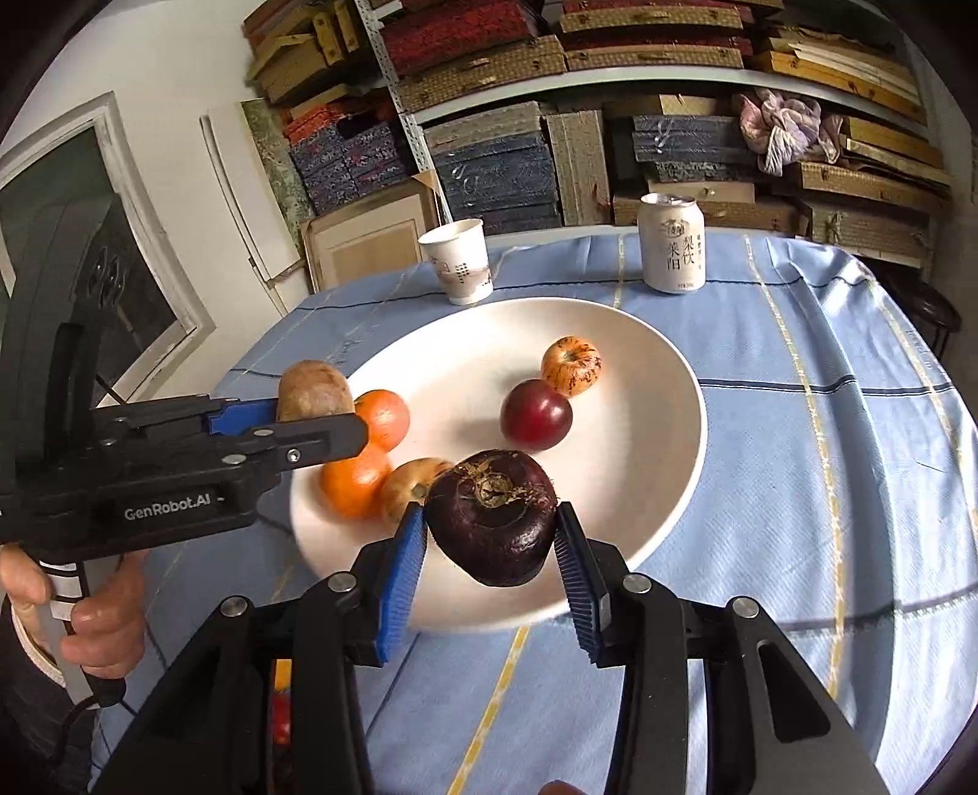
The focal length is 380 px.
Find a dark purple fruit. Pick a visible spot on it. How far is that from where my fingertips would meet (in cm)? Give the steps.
Where the fingertips would meet: at (494, 521), depth ≈ 12.9 cm
Dark purple fruit: at (494, 515), depth ≈ 11.3 cm
Ahead = object depth − fingertip depth = 11.3 − 12.9 = -1.6 cm
Right of the fingertips ≈ 0.0 cm
Down from the fingertips ≈ -0.6 cm
Distance = √(ahead² + right² + down²) = √((-1.6)² + 0.0² + (-0.6)²) = 1.7 cm
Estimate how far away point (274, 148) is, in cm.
108.6
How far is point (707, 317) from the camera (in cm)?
28.1
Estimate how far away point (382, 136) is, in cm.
106.4
